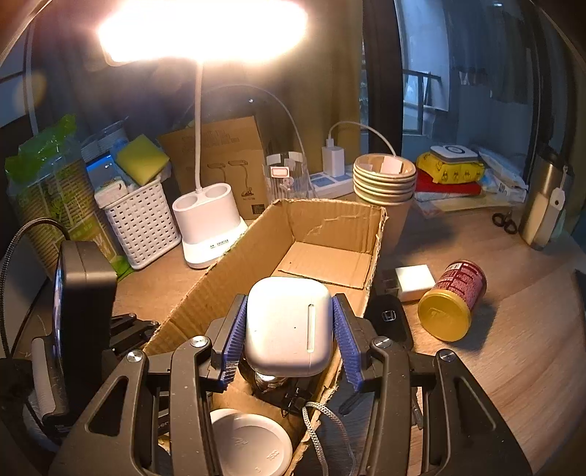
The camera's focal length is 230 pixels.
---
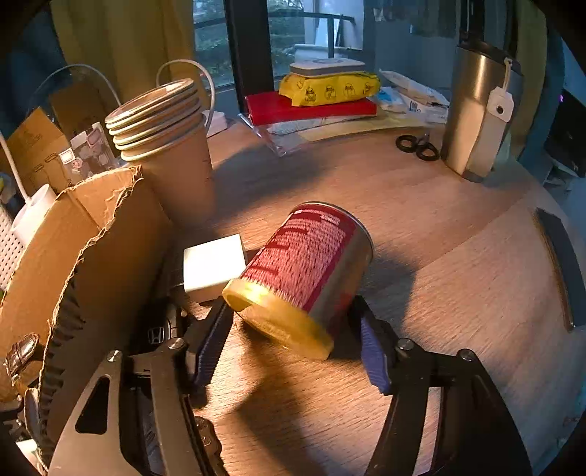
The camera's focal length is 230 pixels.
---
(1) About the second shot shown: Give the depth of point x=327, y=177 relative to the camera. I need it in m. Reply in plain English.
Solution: Point x=327, y=177 sits about 0.212 m away.
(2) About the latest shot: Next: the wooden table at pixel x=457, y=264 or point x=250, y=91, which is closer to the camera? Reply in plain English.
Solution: The wooden table at pixel x=457, y=264 is in front.
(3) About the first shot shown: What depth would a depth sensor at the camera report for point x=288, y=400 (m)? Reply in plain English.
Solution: I'd estimate 0.137 m.
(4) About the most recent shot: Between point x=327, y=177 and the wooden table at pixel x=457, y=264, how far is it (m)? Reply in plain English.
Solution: ~0.143 m
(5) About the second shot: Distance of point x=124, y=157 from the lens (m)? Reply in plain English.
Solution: Roughly 0.118 m from the viewpoint.
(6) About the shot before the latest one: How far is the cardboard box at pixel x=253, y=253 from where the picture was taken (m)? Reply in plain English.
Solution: Depth: 0.230 m.
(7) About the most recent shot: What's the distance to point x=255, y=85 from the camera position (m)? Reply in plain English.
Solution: Point x=255, y=85 sits about 0.379 m away.
